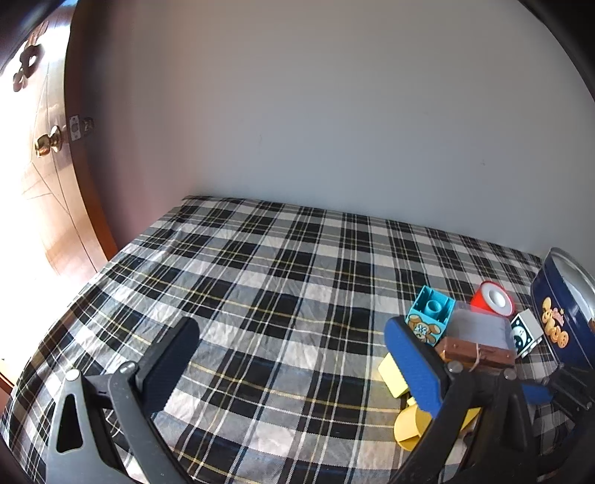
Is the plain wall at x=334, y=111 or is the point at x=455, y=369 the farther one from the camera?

The plain wall at x=334, y=111

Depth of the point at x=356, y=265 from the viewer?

24.8 centimeters

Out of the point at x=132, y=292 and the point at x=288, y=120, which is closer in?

The point at x=132, y=292

